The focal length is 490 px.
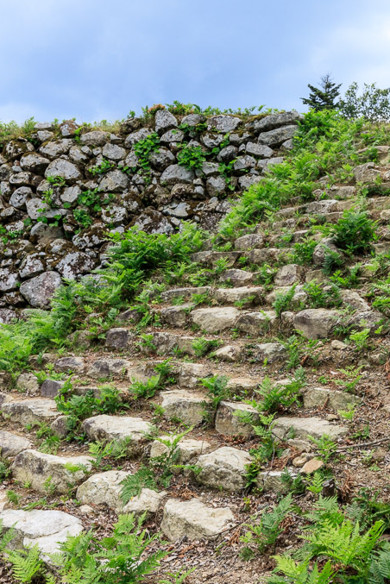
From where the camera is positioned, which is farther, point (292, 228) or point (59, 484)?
point (292, 228)

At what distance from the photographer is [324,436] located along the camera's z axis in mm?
3419

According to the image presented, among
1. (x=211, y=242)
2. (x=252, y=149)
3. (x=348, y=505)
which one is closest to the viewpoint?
(x=348, y=505)

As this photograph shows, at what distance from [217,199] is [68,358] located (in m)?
5.83

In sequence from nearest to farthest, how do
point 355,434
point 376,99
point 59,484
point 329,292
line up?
1. point 355,434
2. point 59,484
3. point 329,292
4. point 376,99

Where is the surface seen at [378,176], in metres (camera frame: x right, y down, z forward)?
(2.90, -1.83, 7.51)

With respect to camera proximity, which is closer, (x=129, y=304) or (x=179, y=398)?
(x=179, y=398)

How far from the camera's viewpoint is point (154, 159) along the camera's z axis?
1157cm

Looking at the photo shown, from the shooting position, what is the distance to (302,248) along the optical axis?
6.39 meters

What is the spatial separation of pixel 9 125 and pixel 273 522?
12.3 m

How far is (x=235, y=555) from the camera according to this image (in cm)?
324

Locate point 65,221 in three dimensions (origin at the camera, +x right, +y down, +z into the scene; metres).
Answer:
(-2.98, -1.65, 11.50)

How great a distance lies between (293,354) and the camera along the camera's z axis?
16.0 ft

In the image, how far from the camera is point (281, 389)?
427 centimetres

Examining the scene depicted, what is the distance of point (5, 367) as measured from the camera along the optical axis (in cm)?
716

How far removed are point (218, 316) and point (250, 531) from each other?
317cm

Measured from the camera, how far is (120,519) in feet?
11.2

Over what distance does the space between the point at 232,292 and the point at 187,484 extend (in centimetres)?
309

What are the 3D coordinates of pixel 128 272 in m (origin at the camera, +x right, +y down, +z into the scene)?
(-1.03, -0.32, 7.82)

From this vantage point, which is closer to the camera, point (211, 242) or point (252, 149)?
point (211, 242)

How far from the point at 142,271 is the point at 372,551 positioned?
5922 millimetres

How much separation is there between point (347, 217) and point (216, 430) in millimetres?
3317

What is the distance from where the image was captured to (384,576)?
2.35 metres
